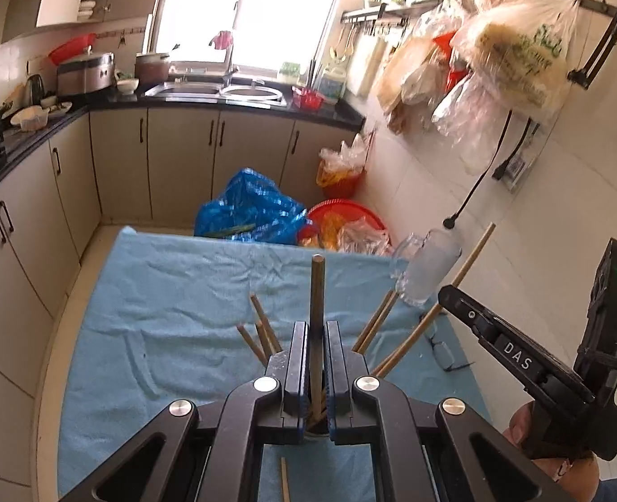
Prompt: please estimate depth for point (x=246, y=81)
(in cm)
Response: 143.0 centimetres.

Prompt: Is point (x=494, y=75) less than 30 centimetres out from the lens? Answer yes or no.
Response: No.

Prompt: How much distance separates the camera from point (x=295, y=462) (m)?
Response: 0.276 metres.

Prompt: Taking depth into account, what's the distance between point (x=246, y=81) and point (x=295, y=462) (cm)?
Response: 177.7 centimetres.

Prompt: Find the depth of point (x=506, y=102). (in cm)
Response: 39.9 centimetres.

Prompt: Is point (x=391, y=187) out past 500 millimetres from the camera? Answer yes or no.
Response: Yes.

